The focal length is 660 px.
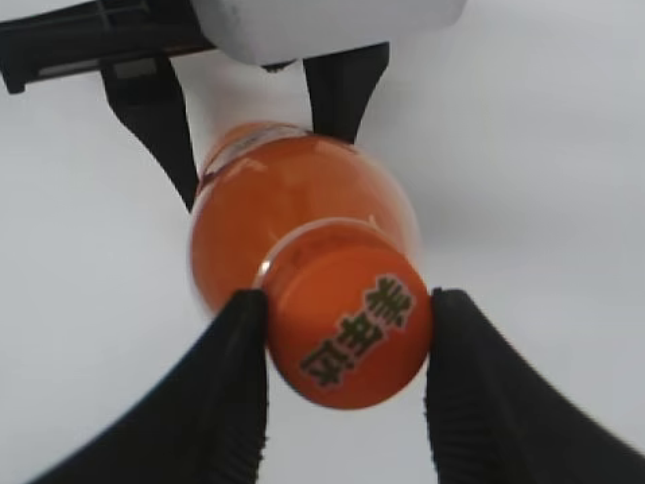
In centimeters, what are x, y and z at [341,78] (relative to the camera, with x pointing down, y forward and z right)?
(-6.2, 24.9, 0.7)

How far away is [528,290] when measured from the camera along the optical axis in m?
0.39

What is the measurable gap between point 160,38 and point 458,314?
0.16 m

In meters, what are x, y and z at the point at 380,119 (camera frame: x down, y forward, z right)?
(-0.067, 0.354, 0.031)

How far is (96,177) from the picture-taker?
337 mm

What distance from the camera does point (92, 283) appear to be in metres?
0.35

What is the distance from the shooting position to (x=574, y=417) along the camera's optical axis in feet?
0.26

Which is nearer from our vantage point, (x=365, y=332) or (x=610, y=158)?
(x=365, y=332)

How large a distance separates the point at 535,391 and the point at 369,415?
1.019 ft

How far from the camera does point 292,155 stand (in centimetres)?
17.1

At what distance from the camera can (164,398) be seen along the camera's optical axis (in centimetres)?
8.6

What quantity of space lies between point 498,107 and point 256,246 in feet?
0.84

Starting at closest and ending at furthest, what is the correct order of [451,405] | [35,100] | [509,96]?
[451,405], [35,100], [509,96]

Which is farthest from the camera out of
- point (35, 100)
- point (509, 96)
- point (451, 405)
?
point (509, 96)

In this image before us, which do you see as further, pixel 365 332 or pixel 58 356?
pixel 58 356

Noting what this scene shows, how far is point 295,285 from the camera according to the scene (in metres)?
0.12

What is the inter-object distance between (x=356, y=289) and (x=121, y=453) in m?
0.05

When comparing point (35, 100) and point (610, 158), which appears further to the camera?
point (610, 158)

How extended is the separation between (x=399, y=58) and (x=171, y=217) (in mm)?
147

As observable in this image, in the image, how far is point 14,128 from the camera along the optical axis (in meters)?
0.33

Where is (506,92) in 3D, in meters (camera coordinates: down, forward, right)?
(-0.084, 0.362, 0.103)

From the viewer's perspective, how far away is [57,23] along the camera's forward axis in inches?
8.81

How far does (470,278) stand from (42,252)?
229 mm
